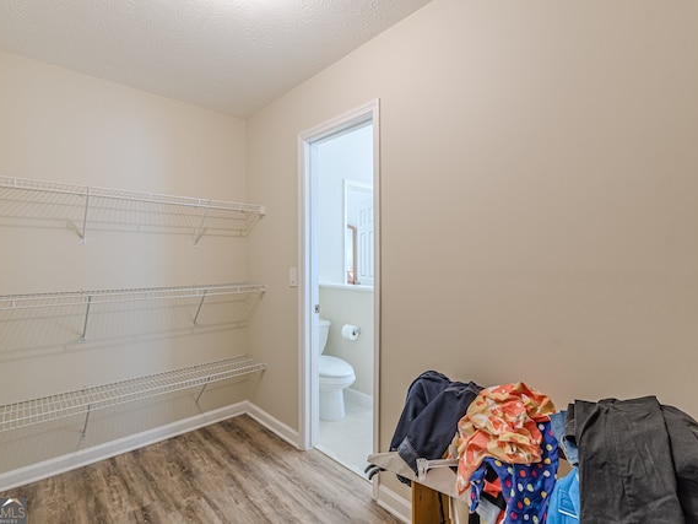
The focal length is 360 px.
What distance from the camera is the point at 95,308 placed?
2.17 m

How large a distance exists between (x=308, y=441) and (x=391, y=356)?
102 cm

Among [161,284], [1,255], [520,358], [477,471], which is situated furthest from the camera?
[161,284]

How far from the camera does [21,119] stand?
1.93 metres

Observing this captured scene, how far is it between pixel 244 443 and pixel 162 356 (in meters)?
0.83

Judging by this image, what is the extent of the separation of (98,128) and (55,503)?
2114 mm

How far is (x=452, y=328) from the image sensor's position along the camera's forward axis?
156cm

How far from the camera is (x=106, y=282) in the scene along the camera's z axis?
2218 millimetres

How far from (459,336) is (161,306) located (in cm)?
202

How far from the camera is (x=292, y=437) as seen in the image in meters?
2.43

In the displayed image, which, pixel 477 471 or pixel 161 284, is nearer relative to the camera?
pixel 477 471

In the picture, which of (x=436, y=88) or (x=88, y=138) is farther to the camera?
(x=88, y=138)

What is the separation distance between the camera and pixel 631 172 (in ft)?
3.64

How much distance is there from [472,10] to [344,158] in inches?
83.4

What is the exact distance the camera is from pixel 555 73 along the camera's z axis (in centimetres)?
125

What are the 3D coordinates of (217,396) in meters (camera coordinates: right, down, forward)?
(-1.02, 1.05, 2.74)

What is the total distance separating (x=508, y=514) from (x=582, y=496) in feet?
0.83

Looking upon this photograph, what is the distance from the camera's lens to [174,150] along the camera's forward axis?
8.24 ft

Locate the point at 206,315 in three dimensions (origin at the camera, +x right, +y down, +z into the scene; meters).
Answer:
(-1.08, 0.41, 2.67)

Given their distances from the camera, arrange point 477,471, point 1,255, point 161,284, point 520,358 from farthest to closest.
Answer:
point 161,284, point 1,255, point 520,358, point 477,471

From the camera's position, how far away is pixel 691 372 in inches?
40.1

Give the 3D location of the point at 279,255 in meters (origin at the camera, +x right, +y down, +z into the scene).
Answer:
(-0.50, -0.04, 2.53)

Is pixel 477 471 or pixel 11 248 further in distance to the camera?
pixel 11 248
